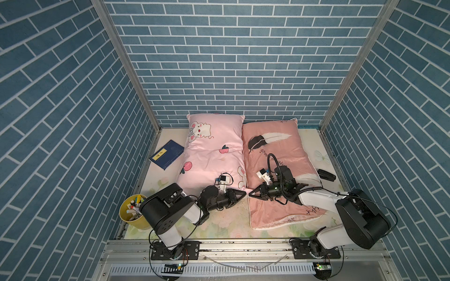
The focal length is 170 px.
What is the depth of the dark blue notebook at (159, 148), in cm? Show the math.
Edge pixels: (148, 158), (170, 139)
Physical size ≈ 17.5 cm
Size in the image = √((170 - 148)² + (158 - 139)²) = 29 px
Distance = focal length × physical size / size in the image = 170 × 17.5 / 29 = 102.6 cm
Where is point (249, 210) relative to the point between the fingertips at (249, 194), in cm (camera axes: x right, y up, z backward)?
0.2, -8.5, -3.1
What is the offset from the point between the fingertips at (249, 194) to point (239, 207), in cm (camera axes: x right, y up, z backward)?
-4.7, -7.9, -5.1
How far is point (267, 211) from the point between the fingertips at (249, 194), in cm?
12.6
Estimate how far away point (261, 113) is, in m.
1.176
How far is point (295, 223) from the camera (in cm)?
82.3
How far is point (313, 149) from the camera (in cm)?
112.0
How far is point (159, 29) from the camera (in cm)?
79.5
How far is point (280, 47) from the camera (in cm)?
85.1
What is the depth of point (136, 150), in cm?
99.9
